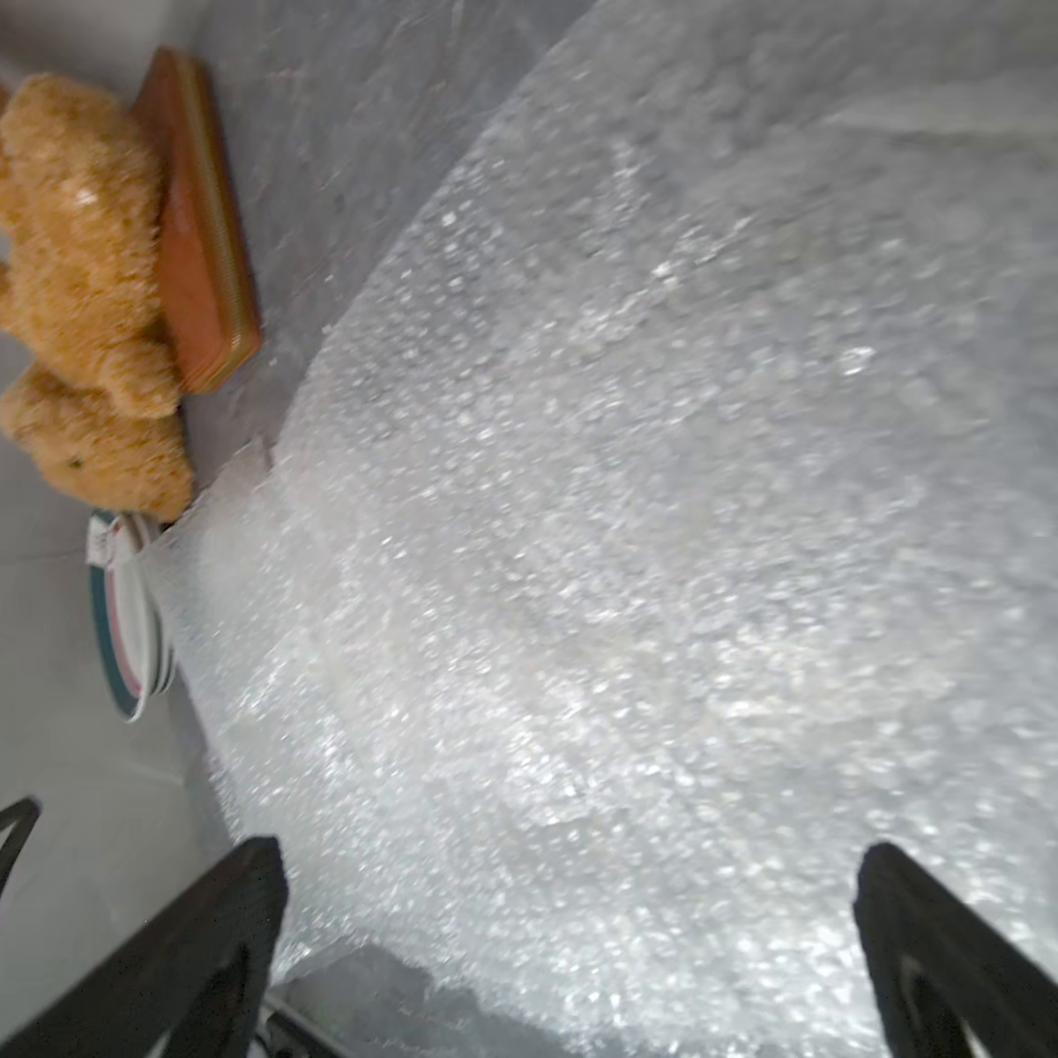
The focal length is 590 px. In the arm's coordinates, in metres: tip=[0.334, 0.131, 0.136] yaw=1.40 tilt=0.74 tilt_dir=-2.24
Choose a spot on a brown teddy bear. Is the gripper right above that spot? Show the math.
Brown teddy bear: at (53, 160)
Going straight down, the gripper lands at: (822, 659)
Error right in the image ≈ -0.399 m
Error up in the image ≈ 0.205 m
Image right, in the arm's axes = (cos(yaw), sin(yaw)) = (cos(1.40), sin(1.40)) = (0.170, 0.985)
Image up, in the arm's axes = (-sin(yaw), cos(yaw)) = (-0.985, 0.170)
Move = error right · image right + error up · image up = -0.399 · (0.170, 0.985) + 0.205 · (-0.985, 0.170) = (-0.270, -0.358) m
Goal = tip + move = (0.334, 0.131) + (-0.270, -0.358) = (0.064, -0.227) m
Length of the move = √((-0.270)² + (-0.358)²) = 0.448 m
Lined up (within 0.02 m)? 0.448 ≥ 0.02, so no
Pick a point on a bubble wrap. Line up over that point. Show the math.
Bubble wrap: at (799, 512)
Going straight down, the gripper lands at: (822, 659)
Error right in the image ≈ -0.009 m
Error up in the image ≈ 0.043 m
Image right, in the arm's axes = (cos(yaw), sin(yaw)) = (cos(1.40), sin(1.40)) = (0.170, 0.985)
Image up, in the arm's axes = (-sin(yaw), cos(yaw)) = (-0.985, 0.170)
Move = error right · image right + error up · image up = -0.009 · (0.170, 0.985) + 0.043 · (-0.985, 0.170) = (-0.044, -0.002) m
Goal = tip + move = (0.334, 0.131) + (-0.044, -0.002) = (0.290, 0.129) m
Length of the move = √((-0.044)² + (-0.002)²) = 0.044 m
Lined up before moving (within 0.02 m)? 0.044 ≥ 0.02, so no
